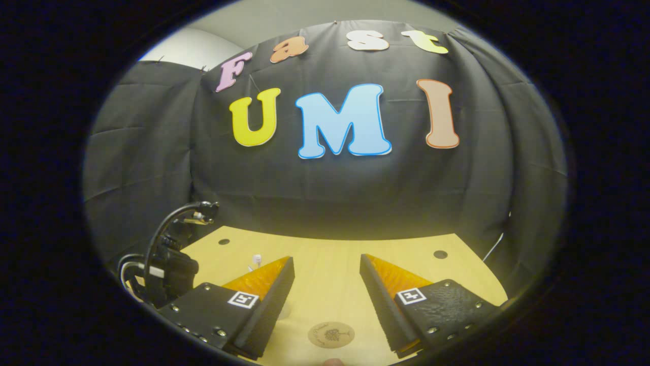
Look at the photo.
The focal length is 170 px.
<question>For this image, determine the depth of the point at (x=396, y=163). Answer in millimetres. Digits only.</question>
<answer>525</answer>
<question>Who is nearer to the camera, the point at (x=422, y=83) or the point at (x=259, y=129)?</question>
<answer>point at (x=422, y=83)</answer>
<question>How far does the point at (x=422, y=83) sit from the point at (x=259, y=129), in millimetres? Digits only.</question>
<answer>737</answer>
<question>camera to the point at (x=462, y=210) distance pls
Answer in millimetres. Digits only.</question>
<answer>490</answer>
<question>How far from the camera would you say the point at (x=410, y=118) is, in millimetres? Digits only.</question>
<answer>466</answer>
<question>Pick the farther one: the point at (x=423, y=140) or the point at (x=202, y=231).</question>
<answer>point at (x=202, y=231)</answer>
